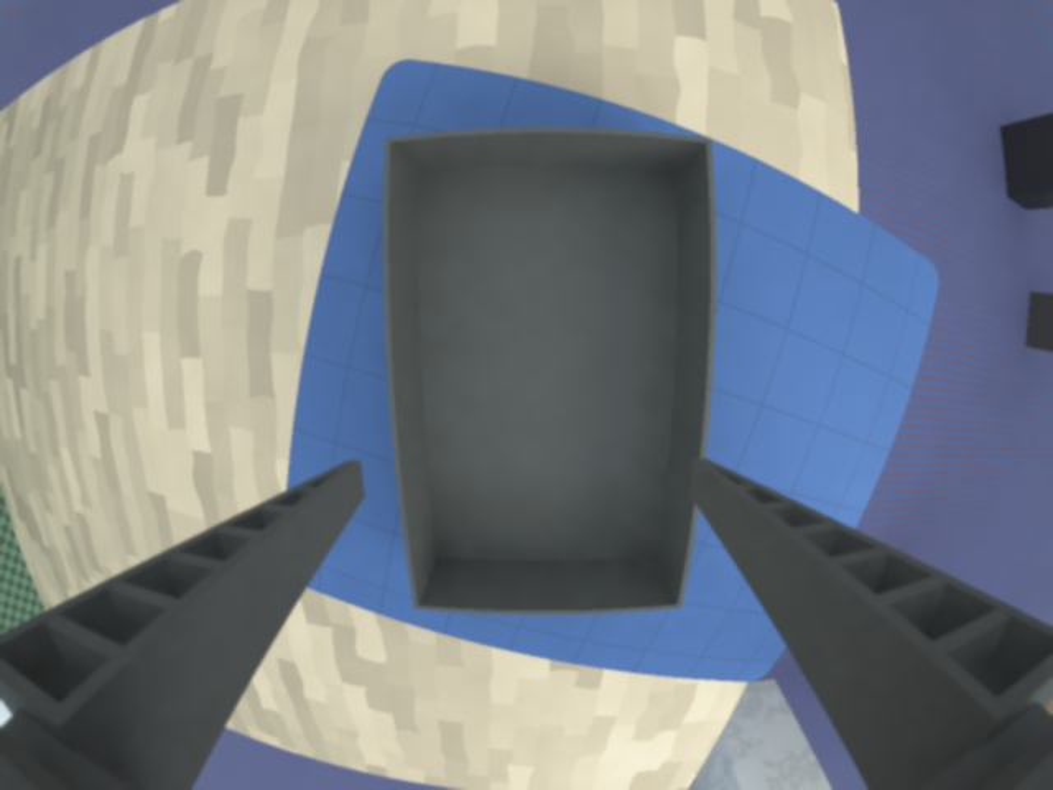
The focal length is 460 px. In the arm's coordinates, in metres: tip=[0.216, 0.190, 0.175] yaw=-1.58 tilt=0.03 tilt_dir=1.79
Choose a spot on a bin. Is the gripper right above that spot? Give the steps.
Bin: at (548, 362)
Spot straight below the gripper: (533, 382)
Gap right in the picture ≈ 0.009 m
Gap up in the picture ≈ 0.011 m
Picture right, in the arm's axes = (cos(yaw), sin(yaw)) = (cos(-1.58), sin(-1.58)) = (-0.009, -1.000)
Picture up, in the arm's axes = (-sin(yaw), cos(yaw)) = (1.000, -0.009)
Move = gap right × picture right + gap up × picture up = 0.009 × (-0.009, -1.000) + 0.011 × (1.000, -0.009) = (0.011, -0.009) m
Goal = tip + move = (0.216, 0.190) + (0.011, -0.009) = (0.227, 0.181) m
Distance to move = √(0.011² + (-0.009)²) = 0.014 m
Lined up (within 0.02 m)? 0.014 < 0.02, so yes
